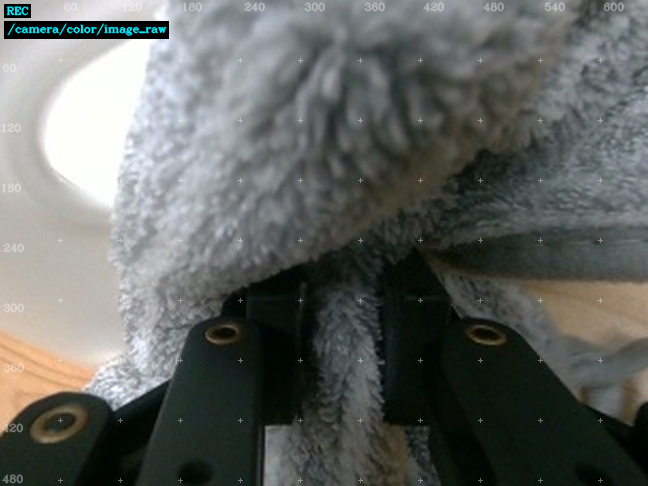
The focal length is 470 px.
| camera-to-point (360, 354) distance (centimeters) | 8 |
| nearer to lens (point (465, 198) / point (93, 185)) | point (465, 198) |
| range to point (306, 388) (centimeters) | 8 |
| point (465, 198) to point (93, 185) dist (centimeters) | 18 |
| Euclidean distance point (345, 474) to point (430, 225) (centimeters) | 5 |
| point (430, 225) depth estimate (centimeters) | 9 |
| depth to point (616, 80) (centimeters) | 8 |
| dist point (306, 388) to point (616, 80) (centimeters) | 8 |
